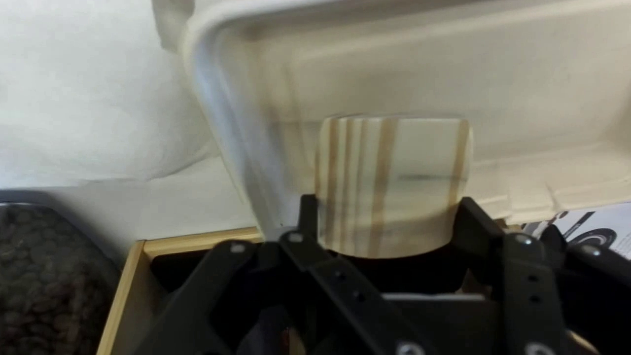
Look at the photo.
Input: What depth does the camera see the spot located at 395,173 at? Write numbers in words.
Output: One hundred fifty-five millimetres.
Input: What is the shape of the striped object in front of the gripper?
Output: The striped object is roughly square with rounded corners.
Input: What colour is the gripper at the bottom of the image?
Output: The gripper is black.
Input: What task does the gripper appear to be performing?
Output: The gripper appears to be holding a striped object, either picking it up or putting it down.
